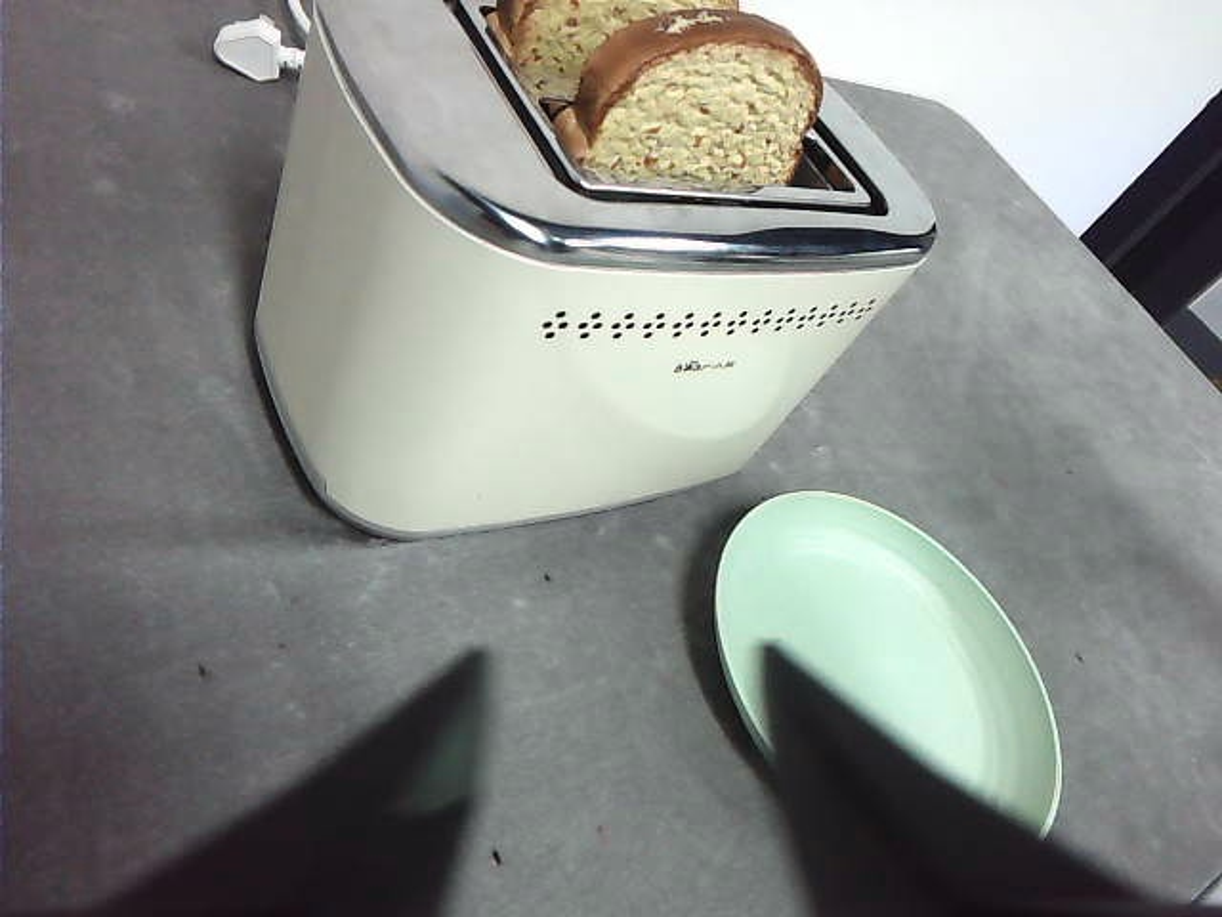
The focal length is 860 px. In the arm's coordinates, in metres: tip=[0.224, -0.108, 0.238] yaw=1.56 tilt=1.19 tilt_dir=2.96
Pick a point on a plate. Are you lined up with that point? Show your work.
Plate: pixel (833, 581)
Going straight down, the gripper lands: below the image
Offset right in the image ≈ 0.211 m
Offset up in the image ≈ 0.229 m
Image right, in the arm's axes = (cos(yaw), sin(yaw)) = (cos(1.56), sin(1.56)) = (0.011, 1.000)
Image up, in the arm's axes = (-sin(yaw), cos(yaw)) = (-1.000, 0.011)
Move = offset right × image right + offset up × image up = 0.211 × (0.011, 1.000) + 0.229 × (-1.000, 0.011) = (-0.227, 0.214) m
Target = tip + move = (0.224, -0.108) + (-0.227, 0.214) = (-0.003, 0.106) m
Length of the move = √((-0.227)² + 0.214²) = 0.312 m
Lined up (within 0.02 m)? 0.312 ≥ 0.02, so no
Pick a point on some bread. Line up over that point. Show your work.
Bread: pixel (701, 96)
Going straight down, the gripper lands: below the image
Offset right in the image ≈ 0.028 m
Offset up in the image ≈ 0.232 m
Image right, in the arm's axes = (cos(yaw), sin(yaw)) = (cos(1.56), sin(1.56)) = (0.011, 1.000)
Image up, in the arm's axes = (-sin(yaw), cos(yaw)) = (-1.000, 0.011)
Move = offset right × image right + offset up × image up = 0.028 × (0.011, 1.000) + 0.232 × (-1.000, 0.011) = (-0.232, 0.031) m
Target = tip + move = (0.224, -0.108) + (-0.232, 0.031) = (-0.008, -0.077) m
Length of the move = √((-0.232)² + 0.031²) = 0.234 m
Already lined up (within 0.02 m)? 0.234 ≥ 0.02, so no
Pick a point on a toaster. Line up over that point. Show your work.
Toaster: pixel (506, 339)
Going straight down, the gripper lands: below the image
Offset right in the image ≈ -0.014 m
Offset up in the image ≈ 0.159 m
Image right, in the arm's axes = (cos(yaw), sin(yaw)) = (cos(1.56), sin(1.56)) = (0.011, 1.000)
Image up, in the arm's axes = (-sin(yaw), cos(yaw)) = (-1.000, 0.011)
Move = offset right × image right + offset up × image up = -0.014 × (0.011, 1.000) + 0.159 × (-1.000, 0.011) = (-0.159, -0.012) m
Target = tip + move = (0.224, -0.108) + (-0.159, -0.012) = (0.065, -0.120) m
Length of the move = √((-0.159)² + (-0.012)²) = 0.159 m
Already lined up (within 0.02 m)? 0.159 ≥ 0.02, so no
